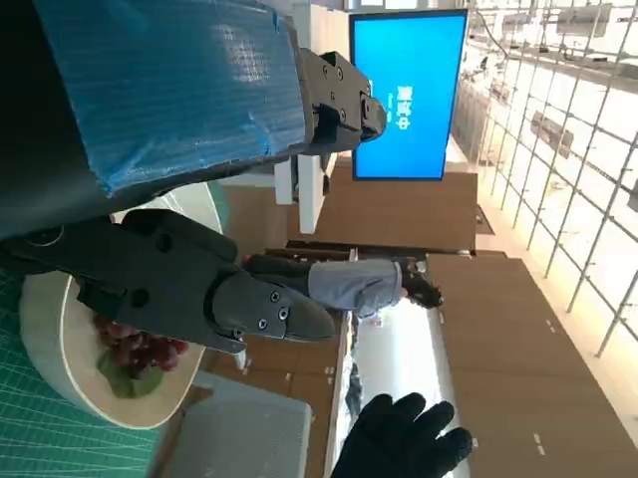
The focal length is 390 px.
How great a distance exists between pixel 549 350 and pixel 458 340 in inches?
23.13

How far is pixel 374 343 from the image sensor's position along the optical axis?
8.710 feet

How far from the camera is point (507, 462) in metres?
1.951

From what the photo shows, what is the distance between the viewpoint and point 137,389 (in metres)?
0.360

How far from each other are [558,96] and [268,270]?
3.630 meters

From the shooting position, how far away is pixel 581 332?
306.0 cm

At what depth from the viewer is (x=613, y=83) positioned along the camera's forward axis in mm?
3262

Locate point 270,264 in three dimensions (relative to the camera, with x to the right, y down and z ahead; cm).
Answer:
(-24.4, 11.9, 203.9)

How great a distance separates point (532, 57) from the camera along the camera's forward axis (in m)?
4.089

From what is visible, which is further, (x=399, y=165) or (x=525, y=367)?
(x=525, y=367)

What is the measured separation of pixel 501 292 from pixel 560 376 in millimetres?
762

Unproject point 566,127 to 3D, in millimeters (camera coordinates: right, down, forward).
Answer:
(2430, -1109, 3778)

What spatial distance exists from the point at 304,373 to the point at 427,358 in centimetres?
83.8

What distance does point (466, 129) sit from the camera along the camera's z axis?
4605 millimetres

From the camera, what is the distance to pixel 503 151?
4600 millimetres

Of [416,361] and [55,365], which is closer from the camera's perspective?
[55,365]

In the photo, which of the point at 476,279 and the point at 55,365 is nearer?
the point at 55,365
